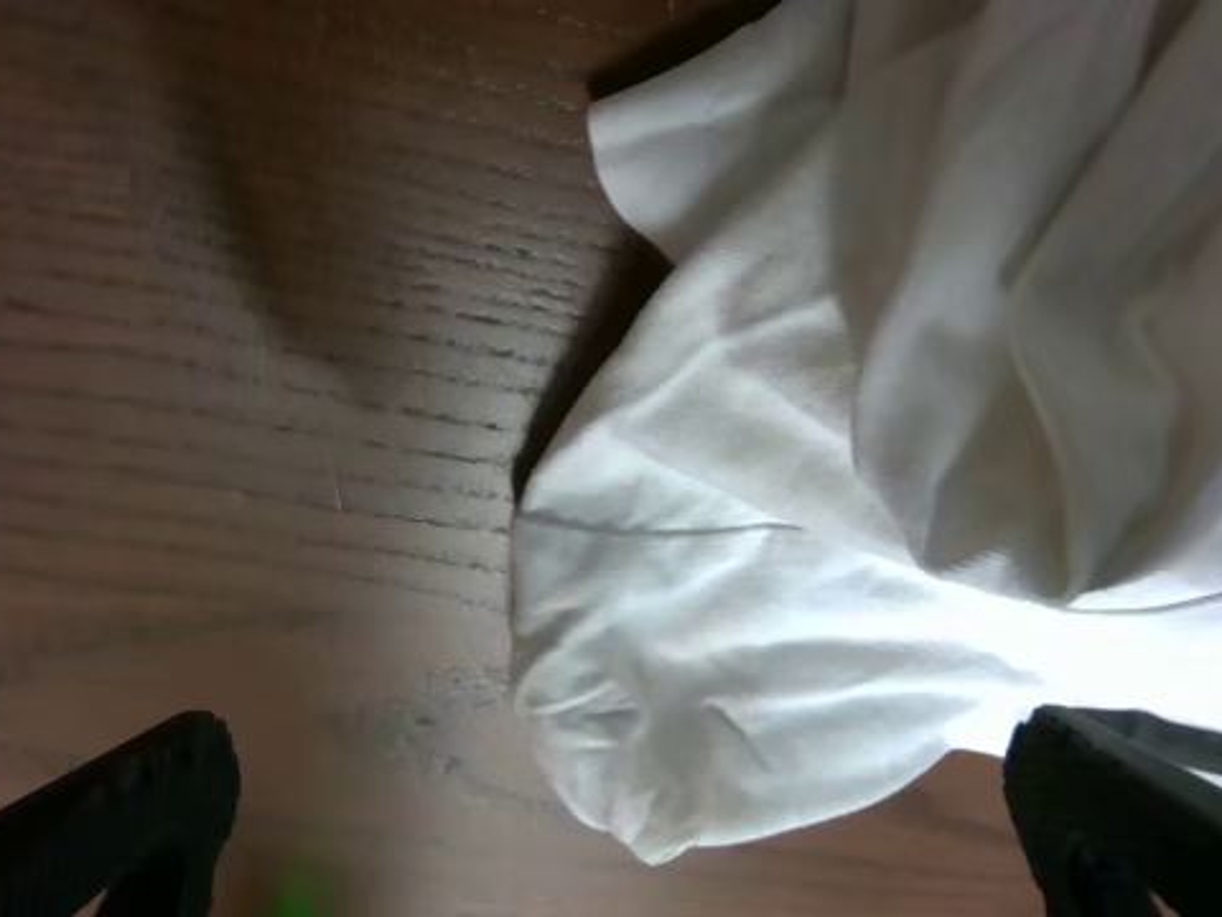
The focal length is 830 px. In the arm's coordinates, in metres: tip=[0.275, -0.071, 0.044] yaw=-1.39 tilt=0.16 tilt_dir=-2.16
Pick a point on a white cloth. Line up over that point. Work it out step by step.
White cloth: pixel (1011, 390)
Where the gripper would land: (586, 521)
Offset right in the image ≈ 0.044 m
Offset up in the image ≈ 0.039 m
Image right, in the arm's axes = (cos(yaw), sin(yaw)) = (cos(-1.39), sin(-1.39)) = (0.180, -0.984)
Image up, in the arm's axes = (-sin(yaw), cos(yaw)) = (0.984, 0.180)
Move = offset right × image right + offset up × image up = 0.044 × (0.180, -0.984) + 0.039 × (0.984, 0.180) = (0.046, -0.036) m
Goal = tip + move = (0.275, -0.071) + (0.046, -0.036) = (0.321, -0.107) m
Length of the move = √(0.046² + (-0.036)²) = 0.058 m
Lined up before the move (within 0.02 m)? 0.058 ≥ 0.02, so no
